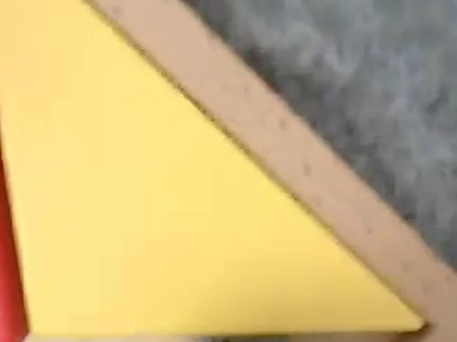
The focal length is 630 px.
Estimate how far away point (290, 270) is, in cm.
10.8
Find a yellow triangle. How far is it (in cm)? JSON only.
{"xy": [153, 229], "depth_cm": 10.5}
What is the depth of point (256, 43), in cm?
10.6
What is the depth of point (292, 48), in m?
0.107
